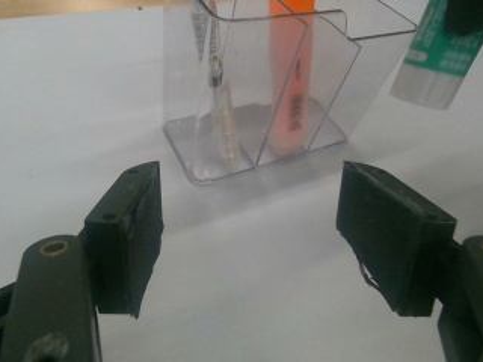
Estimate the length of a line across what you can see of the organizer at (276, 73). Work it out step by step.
True size ≈ 13.1 cm
Opposite edges: (163, 92), (376, 92)
Apparent size = 376 − 163 = 213 px
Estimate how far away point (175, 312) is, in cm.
15.1
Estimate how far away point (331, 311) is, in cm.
16.1
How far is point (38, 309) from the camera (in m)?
0.052
